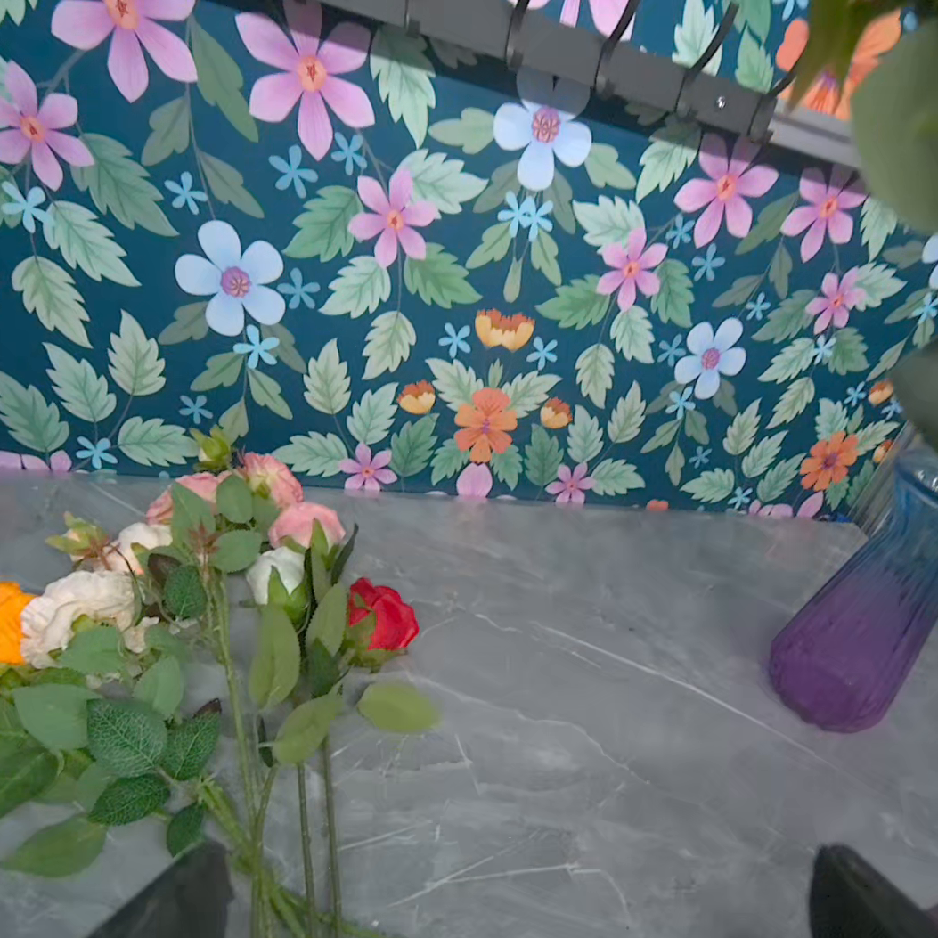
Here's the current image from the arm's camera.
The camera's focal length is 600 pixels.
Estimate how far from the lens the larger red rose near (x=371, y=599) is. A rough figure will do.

45 centimetres

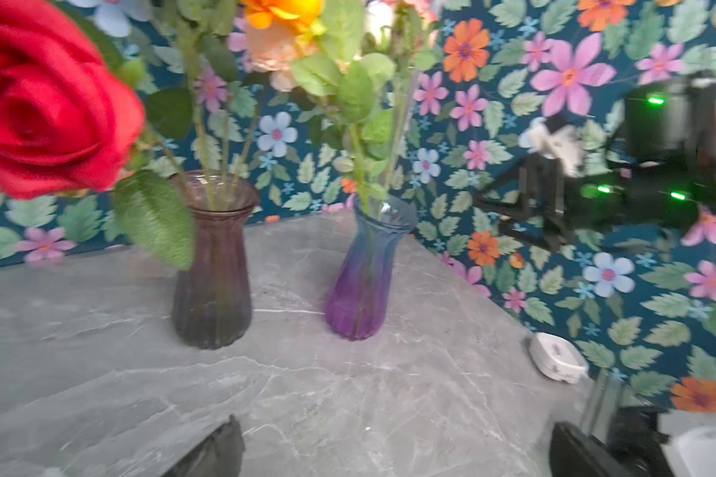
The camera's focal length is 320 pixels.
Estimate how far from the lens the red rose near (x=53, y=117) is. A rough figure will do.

11 centimetres

